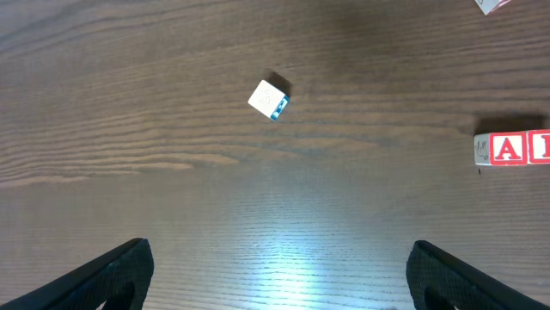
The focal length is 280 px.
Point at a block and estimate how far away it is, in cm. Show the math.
Location: (268, 100)
Opposite edges: (261, 112), (276, 88)
Size in pixels = sqrt((276 - 261)^2 + (112 - 88)^2) = 28 px
Actual size ≈ 3.0 cm
Depth = focal length * actual size / size in pixels = 280 * 3.0 / 28 = 30.0 cm
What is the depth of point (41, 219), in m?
0.401
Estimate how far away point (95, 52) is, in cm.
38.1
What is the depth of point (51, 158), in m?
0.397
